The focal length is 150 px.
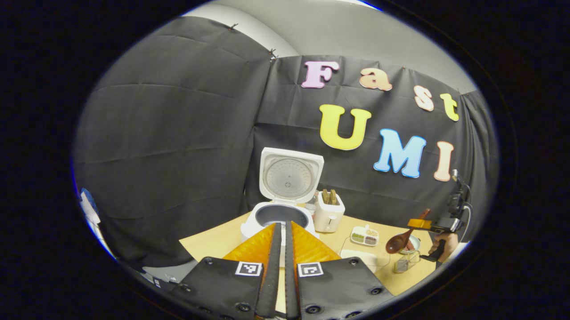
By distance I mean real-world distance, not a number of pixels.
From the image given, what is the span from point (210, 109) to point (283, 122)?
55.8 cm

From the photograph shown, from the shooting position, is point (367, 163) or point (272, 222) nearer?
point (272, 222)

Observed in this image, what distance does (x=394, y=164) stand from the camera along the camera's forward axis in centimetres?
74.4

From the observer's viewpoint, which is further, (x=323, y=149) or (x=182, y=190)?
(x=323, y=149)

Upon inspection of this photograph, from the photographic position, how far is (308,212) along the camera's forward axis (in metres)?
0.589

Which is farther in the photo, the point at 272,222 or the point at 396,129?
the point at 396,129

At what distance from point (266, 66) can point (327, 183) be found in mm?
1323

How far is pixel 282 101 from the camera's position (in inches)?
42.01

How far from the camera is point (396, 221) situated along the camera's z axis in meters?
0.729

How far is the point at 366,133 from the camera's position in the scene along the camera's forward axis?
0.809 metres

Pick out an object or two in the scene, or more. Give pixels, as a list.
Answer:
- wire-mesh chopstick holder [406,262]

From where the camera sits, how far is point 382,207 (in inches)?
31.32

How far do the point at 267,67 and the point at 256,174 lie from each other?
45.98 inches

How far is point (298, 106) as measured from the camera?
101.2 centimetres

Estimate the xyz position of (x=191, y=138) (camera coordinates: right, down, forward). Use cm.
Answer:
(-57.0, -16.6, 71.4)

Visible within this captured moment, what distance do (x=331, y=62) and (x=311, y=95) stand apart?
1.354ft

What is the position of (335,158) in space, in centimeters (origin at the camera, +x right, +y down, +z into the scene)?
(33.6, -3.2, 92.5)

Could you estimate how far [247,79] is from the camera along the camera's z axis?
940 mm
